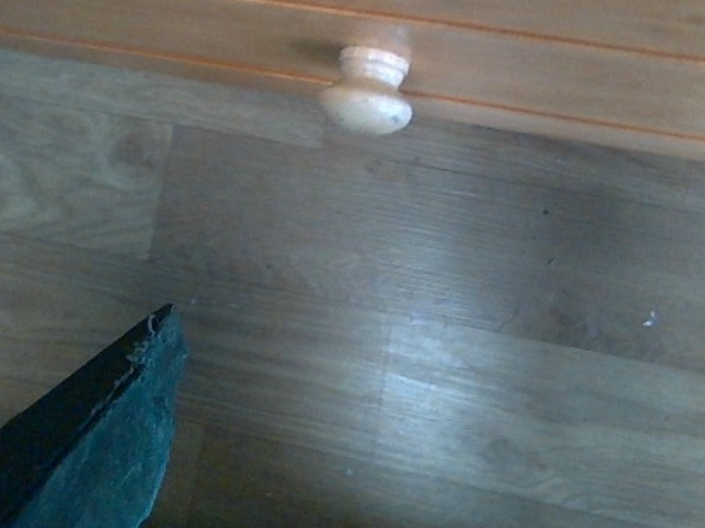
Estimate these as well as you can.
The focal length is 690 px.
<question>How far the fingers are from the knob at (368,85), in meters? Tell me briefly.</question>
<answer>Right now, the knob at (368,85) is 0.087 m from the gripper tips.</answer>
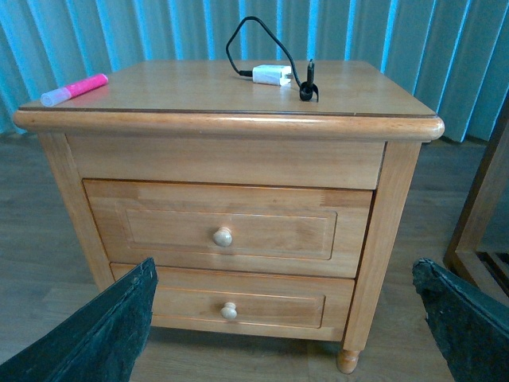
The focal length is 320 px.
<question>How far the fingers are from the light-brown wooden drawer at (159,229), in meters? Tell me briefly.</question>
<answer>Right now, the light-brown wooden drawer at (159,229) is 0.375 m from the gripper tips.</answer>
